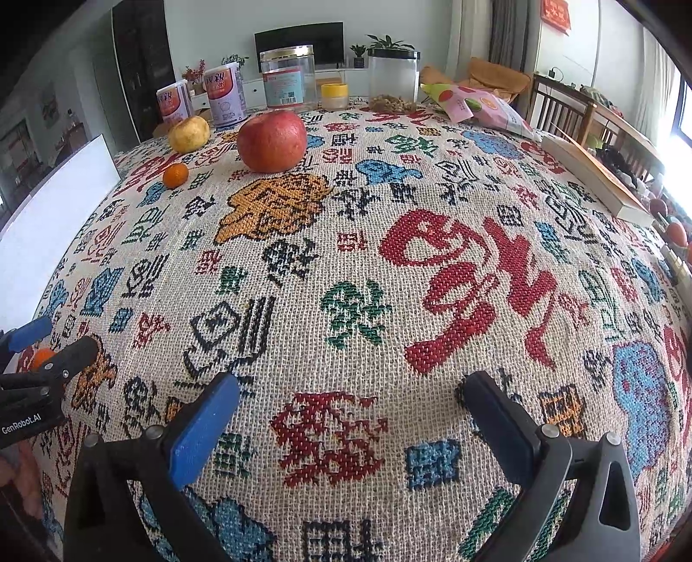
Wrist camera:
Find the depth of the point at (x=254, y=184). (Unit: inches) Its depth is about 8.3 in.
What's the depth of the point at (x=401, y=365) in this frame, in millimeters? 113 mm, roughly.
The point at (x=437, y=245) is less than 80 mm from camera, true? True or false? false
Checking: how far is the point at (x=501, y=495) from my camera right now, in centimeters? It's roughly 7.4 cm from the lens.
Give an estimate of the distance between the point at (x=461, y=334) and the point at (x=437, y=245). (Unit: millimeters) Estimated: 63 mm.
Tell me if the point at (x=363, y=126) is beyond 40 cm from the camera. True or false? false
